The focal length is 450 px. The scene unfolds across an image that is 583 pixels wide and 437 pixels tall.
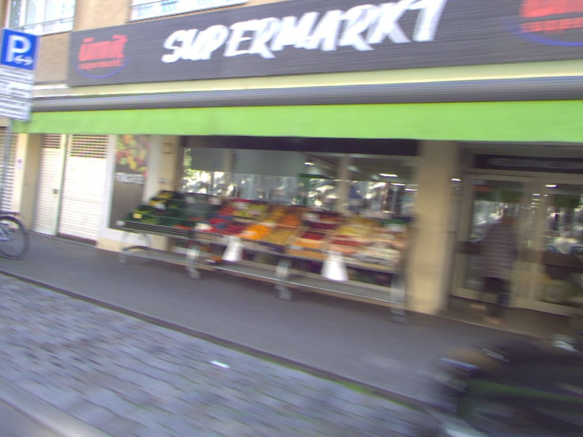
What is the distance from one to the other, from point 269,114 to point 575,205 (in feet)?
68.2

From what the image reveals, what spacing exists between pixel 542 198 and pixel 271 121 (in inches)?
198

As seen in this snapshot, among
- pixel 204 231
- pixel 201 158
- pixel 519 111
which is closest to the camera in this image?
pixel 519 111

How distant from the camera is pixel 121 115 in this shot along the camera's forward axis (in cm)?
624

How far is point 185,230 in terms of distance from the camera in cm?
726

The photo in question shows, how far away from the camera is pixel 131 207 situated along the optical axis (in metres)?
9.16

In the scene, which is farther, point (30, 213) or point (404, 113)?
point (30, 213)

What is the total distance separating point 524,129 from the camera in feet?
13.3

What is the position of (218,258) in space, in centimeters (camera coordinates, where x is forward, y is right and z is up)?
(745, -122, -65)

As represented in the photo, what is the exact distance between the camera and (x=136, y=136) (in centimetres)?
612

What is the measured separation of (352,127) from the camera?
185 inches

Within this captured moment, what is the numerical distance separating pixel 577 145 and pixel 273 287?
15.3 feet

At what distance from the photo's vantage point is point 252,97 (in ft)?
17.0

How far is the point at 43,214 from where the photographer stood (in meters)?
11.2

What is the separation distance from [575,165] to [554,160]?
13.2 inches

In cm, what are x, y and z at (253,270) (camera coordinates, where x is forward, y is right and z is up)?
(740, -63, -82)

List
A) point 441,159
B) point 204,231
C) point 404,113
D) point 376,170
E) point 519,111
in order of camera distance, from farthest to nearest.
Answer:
point 376,170
point 204,231
point 441,159
point 404,113
point 519,111

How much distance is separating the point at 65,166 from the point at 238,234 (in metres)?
6.23

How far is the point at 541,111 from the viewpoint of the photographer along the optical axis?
4014mm

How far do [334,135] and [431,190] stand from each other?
96.7 inches

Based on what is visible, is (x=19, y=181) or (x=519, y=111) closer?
(x=519, y=111)

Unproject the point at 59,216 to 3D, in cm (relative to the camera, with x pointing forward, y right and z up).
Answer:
(1084, -580, 5)

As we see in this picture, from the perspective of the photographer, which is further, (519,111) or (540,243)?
(540,243)
